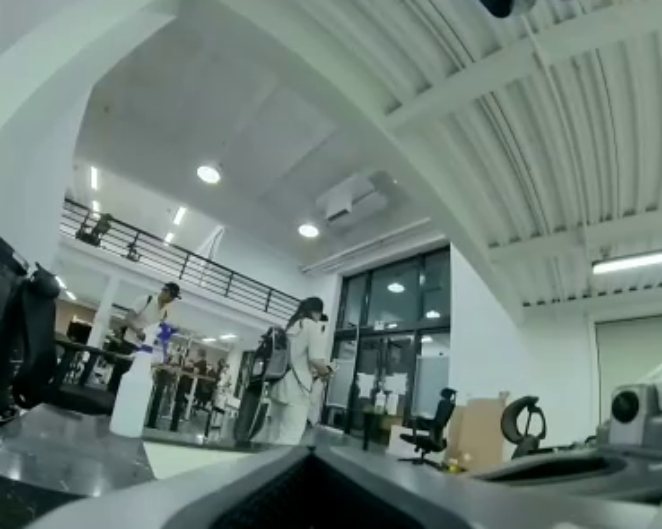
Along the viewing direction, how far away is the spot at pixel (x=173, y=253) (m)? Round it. Its depth is about 5.77 m.
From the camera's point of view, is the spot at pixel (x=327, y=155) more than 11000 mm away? Nope
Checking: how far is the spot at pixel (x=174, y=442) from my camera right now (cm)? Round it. Roughly 53 cm.
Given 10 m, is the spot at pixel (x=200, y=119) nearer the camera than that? Yep
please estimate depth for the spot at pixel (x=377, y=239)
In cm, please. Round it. Depth: 632 cm.
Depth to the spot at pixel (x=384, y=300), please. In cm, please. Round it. Estimated at 641 cm.
